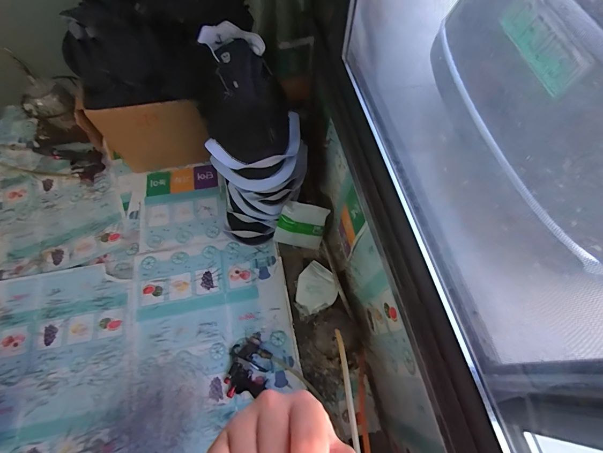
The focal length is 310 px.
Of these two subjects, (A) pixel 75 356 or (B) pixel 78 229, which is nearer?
(A) pixel 75 356

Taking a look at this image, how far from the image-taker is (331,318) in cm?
67.3

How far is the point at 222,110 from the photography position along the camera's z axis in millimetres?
644

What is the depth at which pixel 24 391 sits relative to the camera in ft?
2.39

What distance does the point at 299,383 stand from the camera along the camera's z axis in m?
0.73

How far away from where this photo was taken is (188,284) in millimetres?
834

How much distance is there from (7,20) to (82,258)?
561 millimetres

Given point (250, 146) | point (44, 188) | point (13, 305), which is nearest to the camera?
point (250, 146)

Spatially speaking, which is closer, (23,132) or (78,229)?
(78,229)

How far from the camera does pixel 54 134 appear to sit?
40.34 inches

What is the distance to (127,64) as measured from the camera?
0.73 metres

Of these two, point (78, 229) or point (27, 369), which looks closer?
point (27, 369)

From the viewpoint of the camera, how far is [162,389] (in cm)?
71.3

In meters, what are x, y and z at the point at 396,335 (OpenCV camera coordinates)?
(0.161, 0.185, 0.527)

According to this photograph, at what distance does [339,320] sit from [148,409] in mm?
478

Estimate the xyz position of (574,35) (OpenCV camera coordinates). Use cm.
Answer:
(98.9, -69.0, 112.2)

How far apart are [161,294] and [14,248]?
18.75 inches

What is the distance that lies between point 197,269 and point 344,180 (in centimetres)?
47.1

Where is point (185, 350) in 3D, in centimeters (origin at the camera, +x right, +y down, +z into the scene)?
(-28.9, 30.7, 77.0)

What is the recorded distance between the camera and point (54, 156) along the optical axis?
1.01m

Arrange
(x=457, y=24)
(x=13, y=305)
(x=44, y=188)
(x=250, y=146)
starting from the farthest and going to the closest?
(x=457, y=24)
(x=44, y=188)
(x=13, y=305)
(x=250, y=146)

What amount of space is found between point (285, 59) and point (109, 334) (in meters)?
0.79

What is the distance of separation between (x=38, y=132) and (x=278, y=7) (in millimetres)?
873
